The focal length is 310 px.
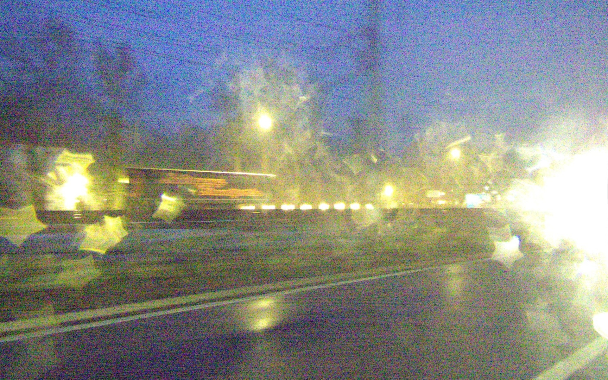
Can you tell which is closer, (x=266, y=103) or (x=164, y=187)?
(x=266, y=103)

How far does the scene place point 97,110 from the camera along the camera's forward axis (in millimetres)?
31581

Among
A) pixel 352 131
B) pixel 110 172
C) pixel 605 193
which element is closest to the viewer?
pixel 352 131

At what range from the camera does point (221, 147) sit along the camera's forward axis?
43.1 m

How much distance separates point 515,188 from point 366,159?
3116 cm

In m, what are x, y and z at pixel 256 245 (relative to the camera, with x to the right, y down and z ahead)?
(-1.14, 1.19, 7.17)

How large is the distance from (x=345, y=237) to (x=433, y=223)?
19.4ft

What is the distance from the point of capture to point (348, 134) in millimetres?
12053

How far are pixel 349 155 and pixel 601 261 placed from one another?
771 cm

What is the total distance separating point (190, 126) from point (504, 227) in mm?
42638

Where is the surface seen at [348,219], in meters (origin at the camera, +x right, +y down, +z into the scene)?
(1.67, 1.05, 12.43)

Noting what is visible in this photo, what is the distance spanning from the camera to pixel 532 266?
676cm

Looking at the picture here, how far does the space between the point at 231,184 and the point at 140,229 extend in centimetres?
2238

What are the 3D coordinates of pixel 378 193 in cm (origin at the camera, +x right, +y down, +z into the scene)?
(285, 6, 1239)

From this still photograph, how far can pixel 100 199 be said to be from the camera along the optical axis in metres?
32.2

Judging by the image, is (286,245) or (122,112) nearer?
(286,245)

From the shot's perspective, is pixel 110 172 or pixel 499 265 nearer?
pixel 499 265

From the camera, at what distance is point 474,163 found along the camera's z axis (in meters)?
37.2

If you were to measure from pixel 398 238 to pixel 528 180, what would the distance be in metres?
31.4

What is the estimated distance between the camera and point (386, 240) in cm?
867

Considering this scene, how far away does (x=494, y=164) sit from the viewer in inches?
1429

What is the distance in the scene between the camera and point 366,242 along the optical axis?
8.25 meters

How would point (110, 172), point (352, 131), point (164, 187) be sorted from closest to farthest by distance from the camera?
point (352, 131), point (164, 187), point (110, 172)
